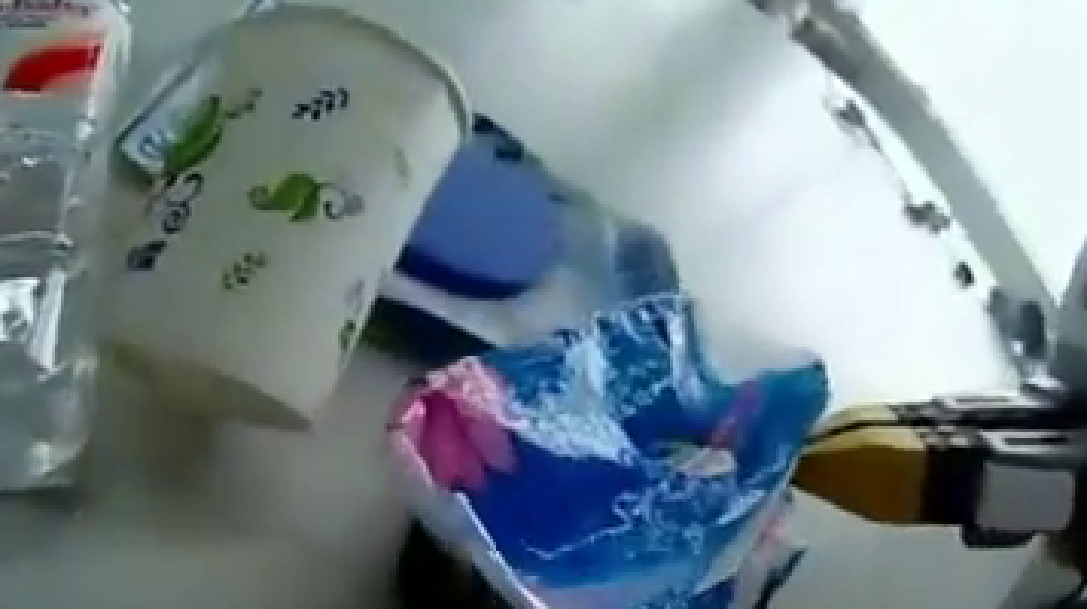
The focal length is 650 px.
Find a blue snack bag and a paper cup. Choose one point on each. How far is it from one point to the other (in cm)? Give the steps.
Blue snack bag: at (601, 464), depth ≈ 13.6 cm
Paper cup: at (302, 172), depth ≈ 11.4 cm
Gap across the image ≈ 8.2 cm
Depth gap = 13.6 - 11.4 = 2.2 cm
Total distance = √(gap across the image² + depth gap²) = √(8.2² + 2.2²) = 8.5 cm
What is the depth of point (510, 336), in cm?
20.6
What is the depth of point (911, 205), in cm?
101.5
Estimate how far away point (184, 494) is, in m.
0.131
